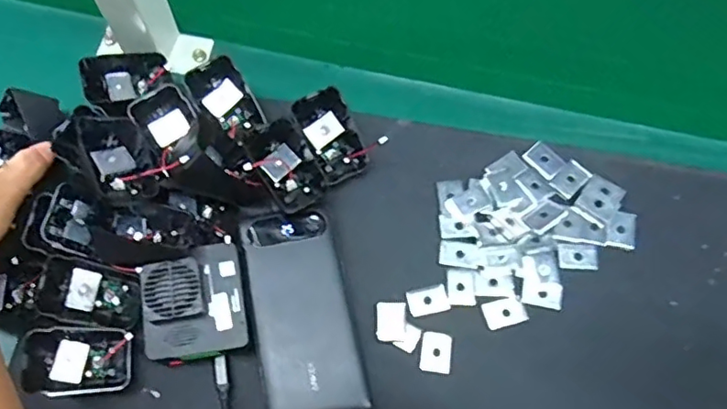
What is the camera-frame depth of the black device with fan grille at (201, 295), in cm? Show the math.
Edges: (199, 247), (198, 359)
Actual size across the line of sight ≈ 8.0 cm
Size in pixels = √((199 − 198)² + (359 − 247)²) = 112 px
Focal length ≈ 560 px
Distance = focal length × actual size / size in pixels = 560 × 8.0 / 112 = 40.0 cm
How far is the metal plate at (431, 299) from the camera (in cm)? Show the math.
Edges: (407, 306), (447, 296)
Actual size across the line of sight ≈ 3.1 cm
Size in pixels = √((447 − 407)² + (306 − 296)²) = 41 px
Distance = focal length × actual size / size in pixels = 560 × 3.1 / 41 = 42.3 cm
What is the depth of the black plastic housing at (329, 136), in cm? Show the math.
Edges: (311, 94), (346, 180)
Actual size across the line of sight ≈ 7.3 cm
Size in pixels = √((346 − 311)² + (180 − 94)²) = 93 px
Distance = focal length × actual size / size in pixels = 560 × 7.3 / 93 = 44.0 cm
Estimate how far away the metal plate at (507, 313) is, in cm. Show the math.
Edges: (484, 318), (524, 307)
Actual size across the line of sight ≈ 3.1 cm
Size in pixels = √((524 − 484)² + (318 − 307)²) = 41 px
Distance = focal length × actual size / size in pixels = 560 × 3.1 / 41 = 42.3 cm
